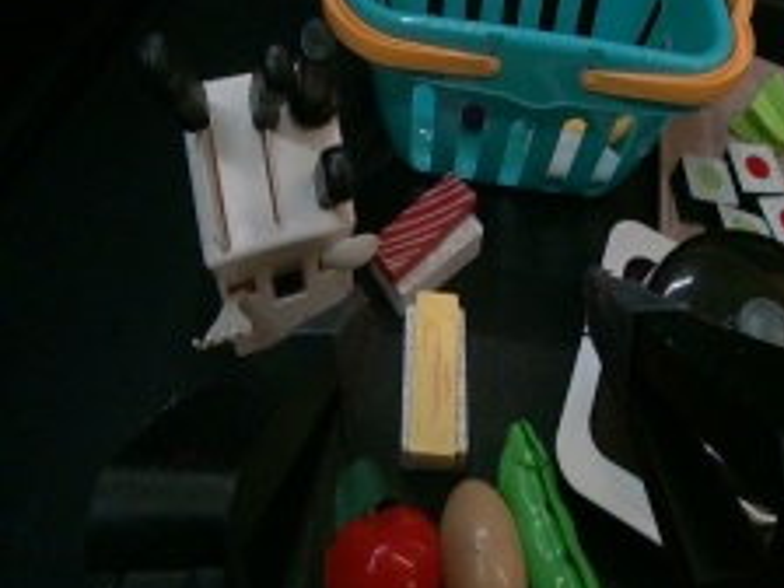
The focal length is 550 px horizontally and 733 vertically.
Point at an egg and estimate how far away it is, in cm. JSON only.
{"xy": [488, 565], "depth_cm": 25.2}
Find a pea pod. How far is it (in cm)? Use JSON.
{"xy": [551, 537], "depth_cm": 27.0}
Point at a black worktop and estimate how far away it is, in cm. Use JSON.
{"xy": [141, 292], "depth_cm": 35.9}
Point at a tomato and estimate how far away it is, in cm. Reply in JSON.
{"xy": [386, 579], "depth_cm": 23.8}
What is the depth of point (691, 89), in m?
0.324
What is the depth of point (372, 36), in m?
0.323
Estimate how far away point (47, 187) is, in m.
0.399
